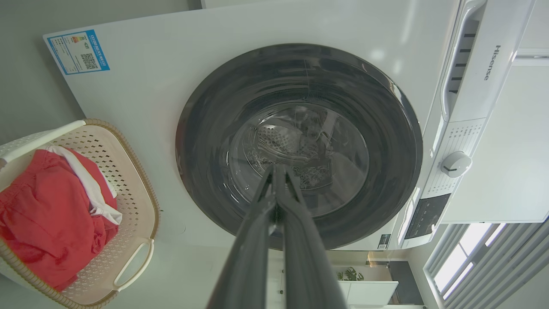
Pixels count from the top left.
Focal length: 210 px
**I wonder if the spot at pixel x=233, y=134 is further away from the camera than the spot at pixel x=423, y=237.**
No

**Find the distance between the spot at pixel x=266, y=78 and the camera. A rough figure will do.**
32cm

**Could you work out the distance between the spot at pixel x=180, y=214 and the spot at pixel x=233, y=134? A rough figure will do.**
30cm

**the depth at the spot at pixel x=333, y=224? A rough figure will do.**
50cm

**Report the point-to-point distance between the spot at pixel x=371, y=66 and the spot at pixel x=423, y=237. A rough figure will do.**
51cm

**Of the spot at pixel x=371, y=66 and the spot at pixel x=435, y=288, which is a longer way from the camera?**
The spot at pixel x=435, y=288

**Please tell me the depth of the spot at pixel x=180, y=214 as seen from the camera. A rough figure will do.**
56cm

